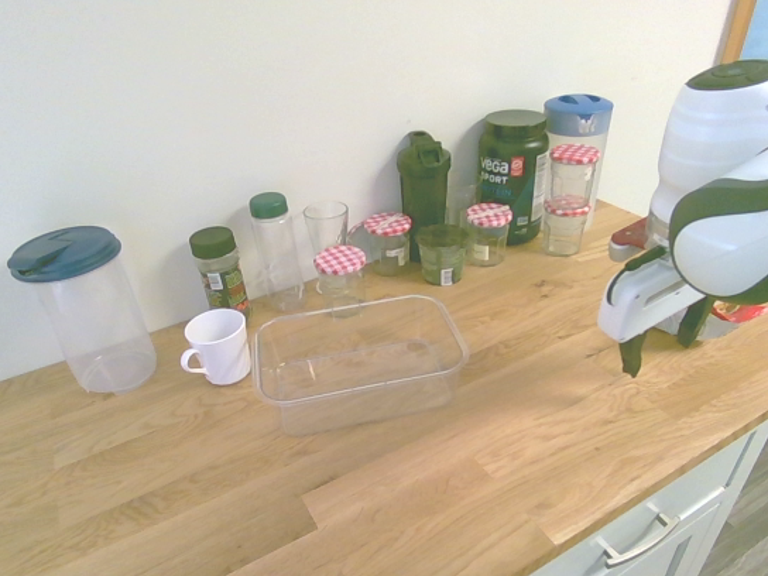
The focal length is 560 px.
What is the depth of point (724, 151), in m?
0.450
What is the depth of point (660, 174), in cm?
50.8
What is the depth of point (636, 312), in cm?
55.7
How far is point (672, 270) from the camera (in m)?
0.544
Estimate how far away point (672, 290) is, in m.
0.568
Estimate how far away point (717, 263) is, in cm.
39.3
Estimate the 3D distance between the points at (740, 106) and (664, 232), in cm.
12.5
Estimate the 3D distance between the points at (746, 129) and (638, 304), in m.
0.176
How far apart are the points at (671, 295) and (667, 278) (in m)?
0.032
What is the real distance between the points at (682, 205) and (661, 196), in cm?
11.2
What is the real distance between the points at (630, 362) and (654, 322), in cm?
7.1
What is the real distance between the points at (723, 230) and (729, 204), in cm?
1.8
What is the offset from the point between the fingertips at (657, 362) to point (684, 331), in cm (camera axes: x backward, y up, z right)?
0.6, 3.8, 3.0
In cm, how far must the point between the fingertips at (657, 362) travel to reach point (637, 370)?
5.3
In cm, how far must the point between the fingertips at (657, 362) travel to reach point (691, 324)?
5.9
